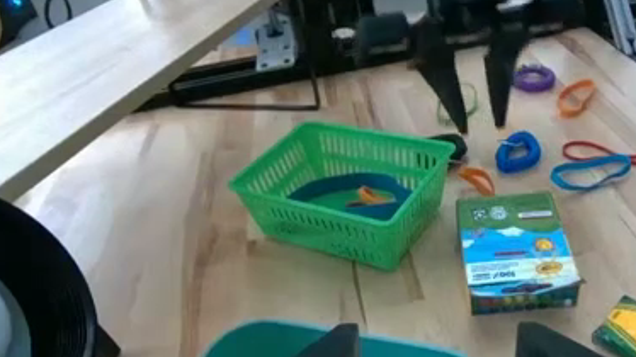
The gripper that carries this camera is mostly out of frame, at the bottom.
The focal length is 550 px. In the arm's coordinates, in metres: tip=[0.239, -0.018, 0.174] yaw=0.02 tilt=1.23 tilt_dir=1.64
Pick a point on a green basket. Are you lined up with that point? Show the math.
Green basket: at (323, 150)
Going straight down, the gripper lands: below the picture
Gap right in the picture ≈ -0.095 m
Gap up in the picture ≈ 0.370 m
Picture right, in the arm's axes = (cos(yaw), sin(yaw)) = (cos(0.02), sin(0.02)) = (1.000, 0.020)
Picture up, in the arm's axes = (-sin(yaw), cos(yaw)) = (-0.020, 1.000)
Move = gap right · picture right + gap up · picture up = -0.095 · (1.000, 0.020) + 0.370 · (-0.020, 1.000) = (-0.102, 0.368) m
Target = tip + move = (0.239, -0.018) + (-0.102, 0.368) = (0.137, 0.350) m
Length of the move = √((-0.102)² + 0.368²) = 0.382 m
Lined up (within 0.02 m)? 0.382 ≥ 0.02, so no
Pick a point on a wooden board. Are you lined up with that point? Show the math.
Wooden board: at (14, 116)
Going straight down, the gripper lands: below the picture
Gap right in the picture ≈ -0.273 m
Gap up in the picture ≈ 0.266 m
Picture right, in the arm's axes = (cos(yaw), sin(yaw)) = (cos(0.02), sin(0.02)) = (1.000, 0.020)
Picture up, in the arm's axes = (-sin(yaw), cos(yaw)) = (-0.020, 1.000)
Move = gap right · picture right + gap up · picture up = -0.273 · (1.000, 0.020) + 0.266 · (-0.020, 1.000) = (-0.278, 0.261) m
Target = tip + move = (0.239, -0.018) + (-0.278, 0.261) = (-0.039, 0.243) m
Length of the move = √((-0.278)² + 0.261²) = 0.381 m
Lined up (within 0.02 m)? 0.381 ≥ 0.02, so no
